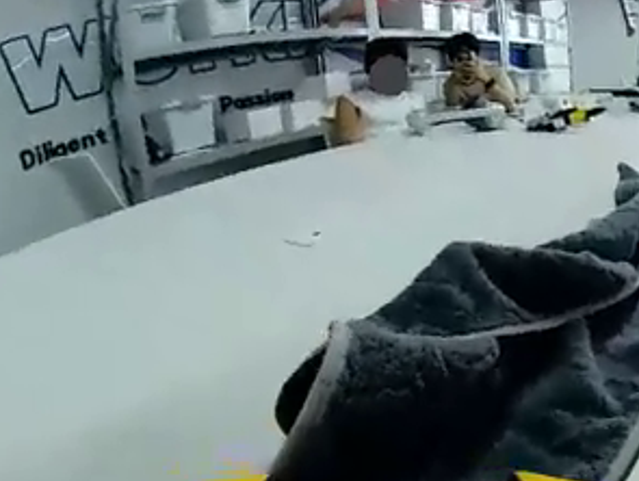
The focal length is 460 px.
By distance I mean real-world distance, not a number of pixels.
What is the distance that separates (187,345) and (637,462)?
0.33 m

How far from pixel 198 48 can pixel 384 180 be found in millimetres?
1599

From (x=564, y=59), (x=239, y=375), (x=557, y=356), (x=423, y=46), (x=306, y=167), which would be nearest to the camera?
(x=557, y=356)

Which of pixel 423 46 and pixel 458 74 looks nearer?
pixel 458 74

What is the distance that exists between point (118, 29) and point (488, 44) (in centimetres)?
317.0

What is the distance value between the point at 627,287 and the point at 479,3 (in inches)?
176.88

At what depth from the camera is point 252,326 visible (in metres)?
0.38

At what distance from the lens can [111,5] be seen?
2.15 meters

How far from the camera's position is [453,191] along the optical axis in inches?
26.21

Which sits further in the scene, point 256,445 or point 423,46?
point 423,46

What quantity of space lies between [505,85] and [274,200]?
88.66 inches

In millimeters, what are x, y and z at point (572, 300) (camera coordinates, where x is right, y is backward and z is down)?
(156, -252, 36)

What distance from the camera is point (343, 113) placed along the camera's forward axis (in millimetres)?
2084

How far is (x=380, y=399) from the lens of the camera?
0.16 metres

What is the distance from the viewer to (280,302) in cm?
41.3

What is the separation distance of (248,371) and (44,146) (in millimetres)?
2458

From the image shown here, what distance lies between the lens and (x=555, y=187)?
2.042 feet

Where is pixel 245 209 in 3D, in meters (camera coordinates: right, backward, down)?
(-0.125, -0.768, -0.053)

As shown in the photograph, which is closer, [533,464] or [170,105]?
[533,464]

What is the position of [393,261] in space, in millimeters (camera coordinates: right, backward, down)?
(74, -455, 21)

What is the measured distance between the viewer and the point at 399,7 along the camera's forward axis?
9.820 feet

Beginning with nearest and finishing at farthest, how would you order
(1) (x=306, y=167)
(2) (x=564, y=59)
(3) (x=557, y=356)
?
1. (3) (x=557, y=356)
2. (1) (x=306, y=167)
3. (2) (x=564, y=59)

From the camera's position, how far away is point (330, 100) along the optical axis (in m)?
2.56
